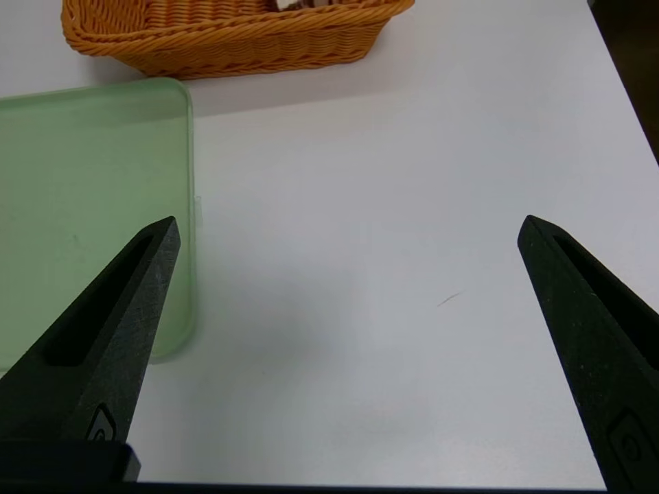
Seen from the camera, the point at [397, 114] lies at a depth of 42.1 centimeters.
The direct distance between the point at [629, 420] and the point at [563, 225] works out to 33.8 centimeters.
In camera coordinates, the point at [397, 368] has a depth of 33.8 centimeters.
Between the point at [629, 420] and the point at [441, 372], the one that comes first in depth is the point at [629, 420].
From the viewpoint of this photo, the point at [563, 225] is 37.8 centimeters away.
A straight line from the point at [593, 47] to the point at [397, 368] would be 36.9 centimeters long.
